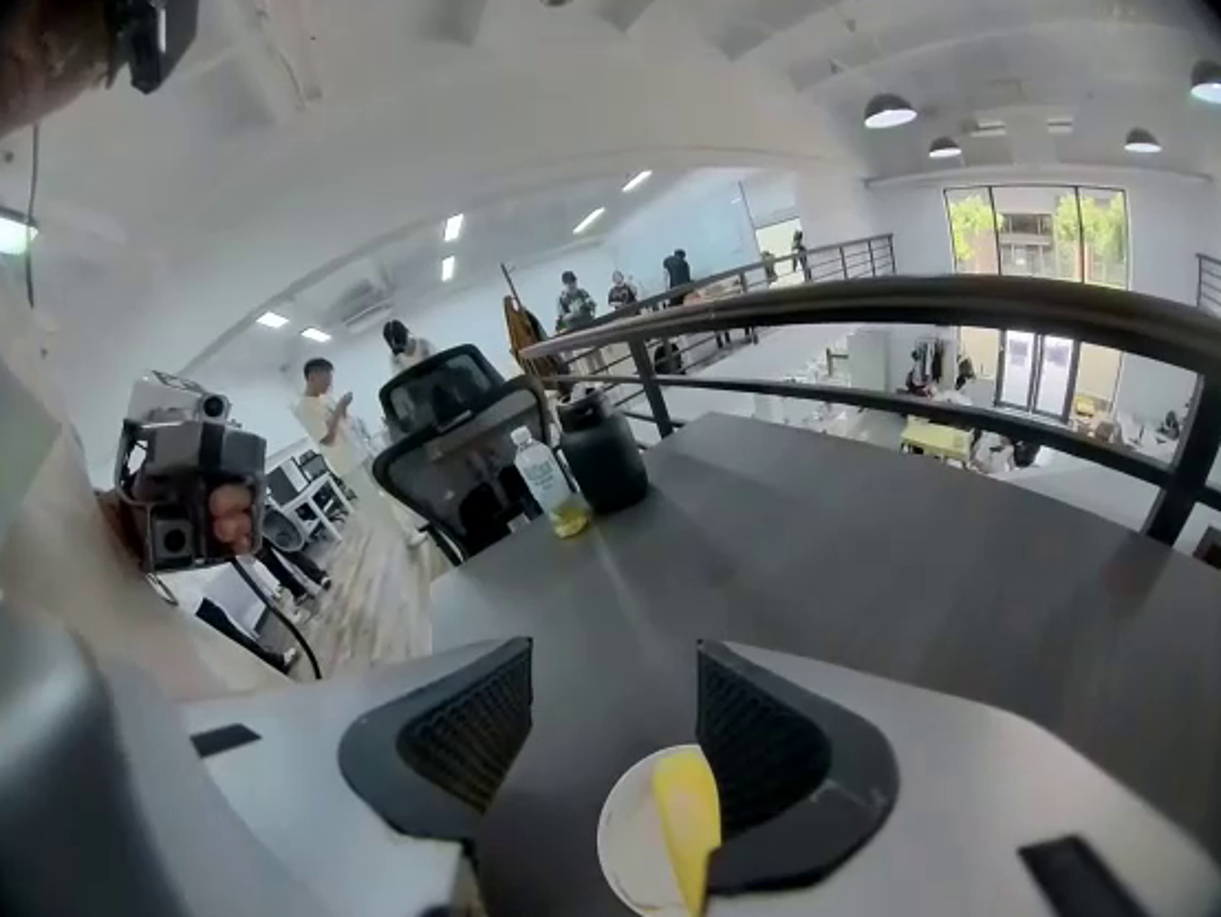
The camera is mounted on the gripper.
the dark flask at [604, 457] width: 12 centimeters
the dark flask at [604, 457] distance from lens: 55 centimeters
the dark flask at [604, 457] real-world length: 21 centimeters
